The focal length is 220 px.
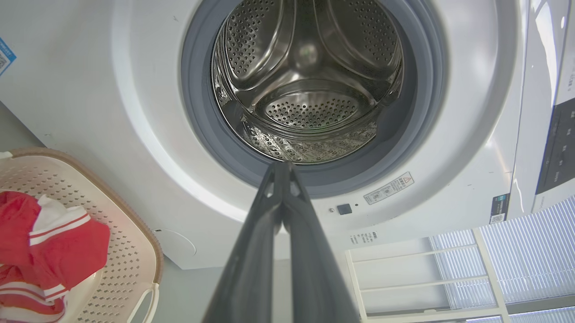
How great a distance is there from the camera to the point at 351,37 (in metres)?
0.572

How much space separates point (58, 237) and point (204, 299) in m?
0.454

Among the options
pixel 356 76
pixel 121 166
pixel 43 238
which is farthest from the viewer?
pixel 356 76

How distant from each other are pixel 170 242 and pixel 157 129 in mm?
291

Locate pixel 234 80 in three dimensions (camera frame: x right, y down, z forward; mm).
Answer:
(-161, -239, 691)

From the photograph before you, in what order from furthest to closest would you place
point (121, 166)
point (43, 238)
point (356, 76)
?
point (356, 76), point (121, 166), point (43, 238)

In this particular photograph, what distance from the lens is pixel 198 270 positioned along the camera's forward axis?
2.128 feet

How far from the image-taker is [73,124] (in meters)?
0.343

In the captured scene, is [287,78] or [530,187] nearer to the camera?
[530,187]

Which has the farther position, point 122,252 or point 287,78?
point 287,78

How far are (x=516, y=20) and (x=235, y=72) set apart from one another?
0.625 m

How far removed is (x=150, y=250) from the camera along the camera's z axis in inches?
15.89

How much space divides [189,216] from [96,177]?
16.8cm

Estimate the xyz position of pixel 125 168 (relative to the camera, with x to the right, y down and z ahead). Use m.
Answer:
(-0.282, 0.021, 0.383)

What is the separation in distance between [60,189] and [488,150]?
2.093 ft

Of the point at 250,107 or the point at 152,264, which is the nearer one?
the point at 152,264

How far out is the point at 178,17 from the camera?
259 millimetres

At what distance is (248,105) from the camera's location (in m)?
0.731

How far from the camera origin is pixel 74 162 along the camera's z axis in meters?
0.325

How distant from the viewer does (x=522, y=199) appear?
1.076 ft

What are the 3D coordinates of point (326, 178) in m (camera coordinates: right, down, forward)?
(0.071, 0.039, 0.390)

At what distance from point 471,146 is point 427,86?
111mm

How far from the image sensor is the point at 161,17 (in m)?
0.261
